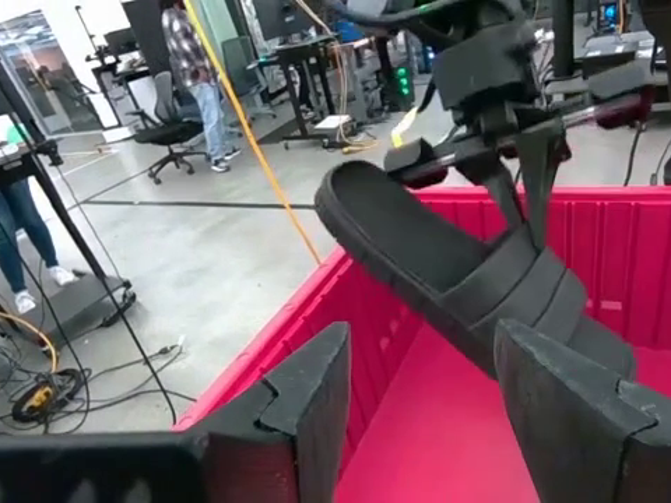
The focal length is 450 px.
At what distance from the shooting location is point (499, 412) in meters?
0.481

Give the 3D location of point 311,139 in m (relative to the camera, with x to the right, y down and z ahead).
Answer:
(-0.243, -1.170, 4.767)

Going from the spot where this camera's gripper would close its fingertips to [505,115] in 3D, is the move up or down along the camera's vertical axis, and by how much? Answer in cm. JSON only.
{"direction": "up", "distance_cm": 10.9}

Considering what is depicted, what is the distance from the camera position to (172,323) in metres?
2.507

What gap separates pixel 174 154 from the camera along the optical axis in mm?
5135

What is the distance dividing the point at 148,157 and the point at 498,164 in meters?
5.985

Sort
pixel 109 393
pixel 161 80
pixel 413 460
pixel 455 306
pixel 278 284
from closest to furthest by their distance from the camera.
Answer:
pixel 455 306, pixel 413 460, pixel 109 393, pixel 278 284, pixel 161 80

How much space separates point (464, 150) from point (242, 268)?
2.622 meters

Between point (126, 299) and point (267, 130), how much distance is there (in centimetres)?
304.1

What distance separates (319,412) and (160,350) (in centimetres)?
244.2

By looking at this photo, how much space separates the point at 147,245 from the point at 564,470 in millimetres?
3730

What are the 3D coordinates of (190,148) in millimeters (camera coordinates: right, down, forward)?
(-1611, -1155, 5269)

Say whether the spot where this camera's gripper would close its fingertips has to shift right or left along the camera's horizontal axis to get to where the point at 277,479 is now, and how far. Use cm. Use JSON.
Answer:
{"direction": "left", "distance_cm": 2.8}

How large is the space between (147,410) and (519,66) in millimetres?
2072

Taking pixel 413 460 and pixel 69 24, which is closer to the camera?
pixel 413 460

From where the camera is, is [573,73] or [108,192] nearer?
[573,73]

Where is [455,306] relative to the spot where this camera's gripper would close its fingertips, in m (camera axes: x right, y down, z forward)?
(0.054, 0.014, 0.169)

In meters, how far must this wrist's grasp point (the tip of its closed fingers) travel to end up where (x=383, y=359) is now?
0.449

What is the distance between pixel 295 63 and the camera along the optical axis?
4372mm

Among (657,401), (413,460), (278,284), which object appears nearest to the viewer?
(657,401)

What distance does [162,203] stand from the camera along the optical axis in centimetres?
429.9

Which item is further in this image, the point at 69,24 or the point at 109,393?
the point at 69,24

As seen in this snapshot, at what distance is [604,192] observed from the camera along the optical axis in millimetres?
441

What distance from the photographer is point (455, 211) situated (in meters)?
0.527

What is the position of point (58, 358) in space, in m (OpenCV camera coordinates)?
(-1.393, 0.541, 2.408)

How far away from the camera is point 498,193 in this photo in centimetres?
30.5

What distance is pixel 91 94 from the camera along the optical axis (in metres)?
5.815
